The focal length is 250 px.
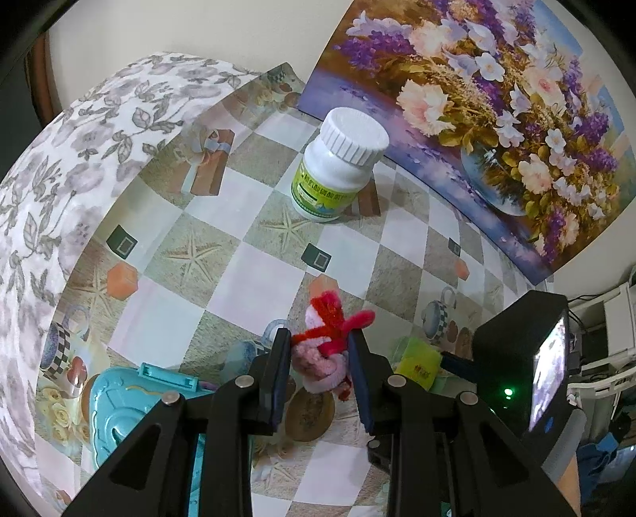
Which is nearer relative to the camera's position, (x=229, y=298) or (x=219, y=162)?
(x=229, y=298)

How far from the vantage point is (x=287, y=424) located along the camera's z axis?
0.165m

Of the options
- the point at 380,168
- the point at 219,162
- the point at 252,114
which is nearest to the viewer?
the point at 219,162

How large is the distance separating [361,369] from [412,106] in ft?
1.037

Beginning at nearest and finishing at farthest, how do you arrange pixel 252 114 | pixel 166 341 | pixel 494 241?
1. pixel 166 341
2. pixel 252 114
3. pixel 494 241

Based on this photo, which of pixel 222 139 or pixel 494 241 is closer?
pixel 222 139

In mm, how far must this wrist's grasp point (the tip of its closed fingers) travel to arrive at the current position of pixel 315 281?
88

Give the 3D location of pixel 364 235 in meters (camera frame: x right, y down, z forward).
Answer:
(0.050, -0.040, 0.250)

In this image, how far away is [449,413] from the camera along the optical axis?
66mm

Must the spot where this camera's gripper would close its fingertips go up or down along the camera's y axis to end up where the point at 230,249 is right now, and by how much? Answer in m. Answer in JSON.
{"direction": "up", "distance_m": 0.055}

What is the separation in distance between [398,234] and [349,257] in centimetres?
7.6

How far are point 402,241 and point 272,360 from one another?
22.0 centimetres

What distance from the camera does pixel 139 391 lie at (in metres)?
0.074

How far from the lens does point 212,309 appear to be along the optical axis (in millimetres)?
177

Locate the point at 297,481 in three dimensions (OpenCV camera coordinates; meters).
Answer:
(-0.016, 0.174, 0.149)

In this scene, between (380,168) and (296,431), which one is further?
(380,168)

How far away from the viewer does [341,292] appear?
21.9 centimetres

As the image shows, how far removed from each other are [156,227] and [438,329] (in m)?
0.300

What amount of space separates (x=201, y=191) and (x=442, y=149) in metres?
0.308

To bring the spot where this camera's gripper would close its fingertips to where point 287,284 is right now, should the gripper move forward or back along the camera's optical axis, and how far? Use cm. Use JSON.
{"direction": "forward", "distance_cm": 7.5}

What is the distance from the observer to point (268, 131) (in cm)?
25.6

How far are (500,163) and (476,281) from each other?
0.182 meters

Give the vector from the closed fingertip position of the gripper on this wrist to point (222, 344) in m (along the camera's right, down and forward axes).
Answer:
(-0.072, 0.020, 0.041)

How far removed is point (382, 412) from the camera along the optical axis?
6.9 centimetres

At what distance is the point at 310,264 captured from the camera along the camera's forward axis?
218mm

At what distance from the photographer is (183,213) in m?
0.189

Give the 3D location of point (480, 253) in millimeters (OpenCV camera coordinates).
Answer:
(257, -31, 320)
